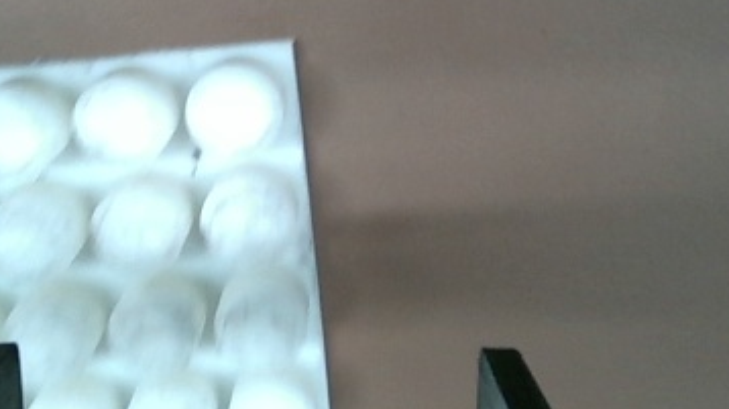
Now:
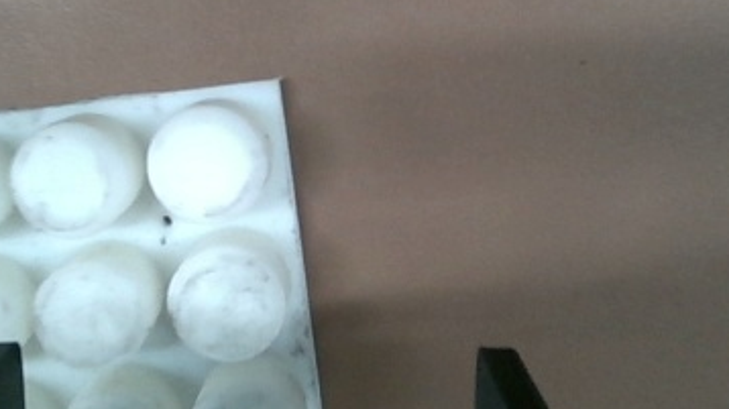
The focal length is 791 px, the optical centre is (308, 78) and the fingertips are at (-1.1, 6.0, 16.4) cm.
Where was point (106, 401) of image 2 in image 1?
[149, 300]
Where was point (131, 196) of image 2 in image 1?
[170, 135]
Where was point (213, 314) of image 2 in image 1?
[236, 234]
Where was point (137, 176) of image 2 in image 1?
[176, 119]
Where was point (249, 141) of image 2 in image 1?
[269, 93]
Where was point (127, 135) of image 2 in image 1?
[169, 87]
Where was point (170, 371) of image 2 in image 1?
[199, 275]
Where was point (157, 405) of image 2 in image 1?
[189, 304]
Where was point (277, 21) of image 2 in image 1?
out of view
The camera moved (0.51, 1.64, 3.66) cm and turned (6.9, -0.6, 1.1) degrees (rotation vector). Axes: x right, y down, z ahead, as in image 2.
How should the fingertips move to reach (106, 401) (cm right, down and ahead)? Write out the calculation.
In image 1: (149, 300)
Lens distortion: small
Corrected for the turn = (149, 300) rotated by (-6.9, 0.6, -1.1) degrees = (156, 409)
Disparity in x = 156 - 106 = 50 px
Pixels from centre = 156 - 308 = -152 px
Depth = (focal length × move right - pixels from centre × move ahead) / disparity = (791 × 0.51 - (-152) × 3.66) / 50 = (403.41 - (-556.32)) / 50 = 959.73 / 50 = 19.2 cm
Right of the camera = (x - centre x) × depth / focal length = (106 - 308) × 19.2 / 791 = -4.9 cm
Down from the camera = (y - centre y) × depth / focal length = (401 - 78) × 19.2 / 791 = 7.8 cm
From the fingertips = (right, down, depth) - fingertips = (-4.9, 7.8, 19.2) - (-1.1, 6.0, 16.4) = (-3.8, 1.8, 2.8) cm
Between the fingers? no
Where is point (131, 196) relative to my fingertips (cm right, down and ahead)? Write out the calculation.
In image 1: (170, 135)
Lens distortion: small
Corrected for the turn = (170, 135) rotated by (-6.9, 0.6, -1.1) degrees = (178, 234)
Disparity in x = 178 - 131 = 47 px
Pixels from centre = 178 - 308 = -130 px
Depth = (focal length × move right - pixels from centre × move ahead) / disparity = (791 × 0.51 - (-130) × 3.66) / 47 = (403.41 - (-475.8)) / 47 = 879.21 / 47 = 18.7 cm
Right of the camera = (x - centre x) × depth / focal length = (131 - 308) × 18.7 / 791 = -4.2 cm
Down from the camera = (y - centre y) × depth / focal length = (196 - 78) × 18.7 / 791 = 2.8 cm
From the fingertips = (right, down, depth) - fingertips = (-4.2, 2.8, 18.7) - (-1.1, 6.0, 16.4) = (-3.1, -3.2, 2.3) cm
Between the fingers? no
